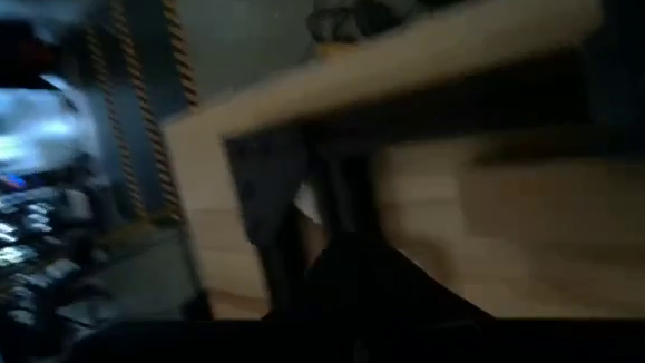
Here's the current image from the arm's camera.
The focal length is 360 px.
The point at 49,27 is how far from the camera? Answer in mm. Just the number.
2650

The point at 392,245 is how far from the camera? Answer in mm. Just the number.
166

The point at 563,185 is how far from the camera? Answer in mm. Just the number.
102

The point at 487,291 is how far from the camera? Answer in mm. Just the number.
141

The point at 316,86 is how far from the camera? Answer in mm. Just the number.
169

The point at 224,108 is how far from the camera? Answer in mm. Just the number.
223

